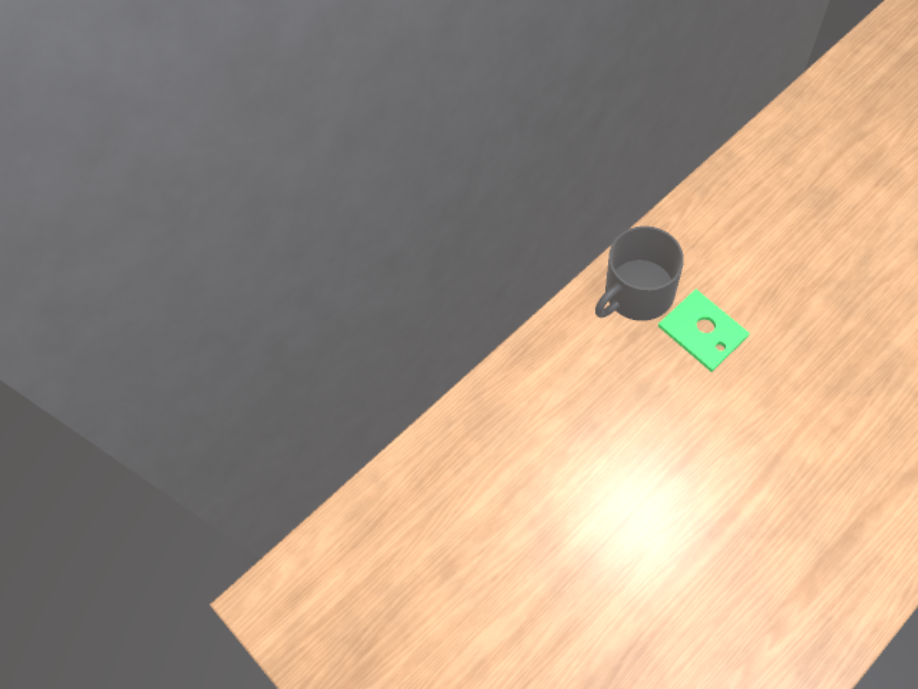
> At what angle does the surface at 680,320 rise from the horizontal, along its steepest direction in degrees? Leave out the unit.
0
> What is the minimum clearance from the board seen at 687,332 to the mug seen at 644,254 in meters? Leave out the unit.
0.006
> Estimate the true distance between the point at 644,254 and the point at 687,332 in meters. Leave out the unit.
0.116
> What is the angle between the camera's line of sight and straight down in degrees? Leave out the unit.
26
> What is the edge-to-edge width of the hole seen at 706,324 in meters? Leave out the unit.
0.023
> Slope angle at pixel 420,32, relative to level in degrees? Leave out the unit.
90
